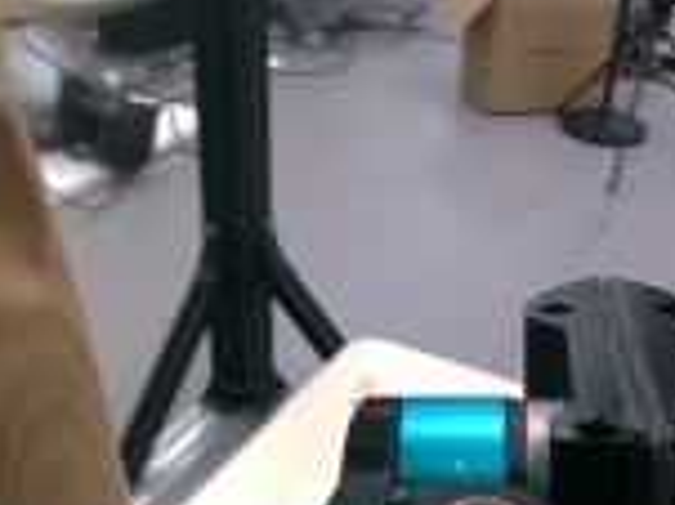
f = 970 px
Operator: What's the range from the camera to the cardboard box at pixel (534, 37) (meters)? Round it. Use a full sentence.
Robot: The estimated depth of the cardboard box at pixel (534, 37) from the camera is 2.9 meters.
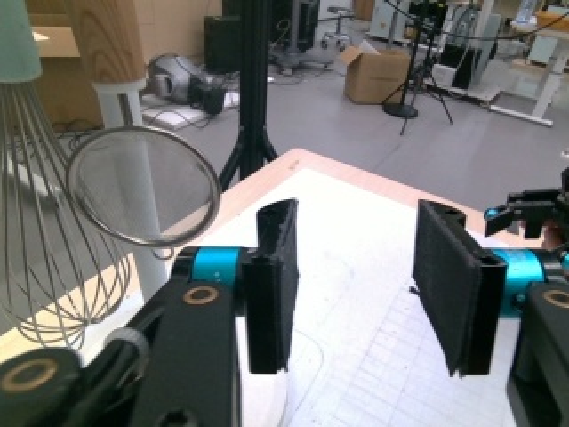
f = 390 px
Operator: What's the range from the camera to the spot at (383, 128) (meters)? Round it. Use a full sentence.
Robot: The estimated depth of the spot at (383, 128) from the camera is 2.6 meters.
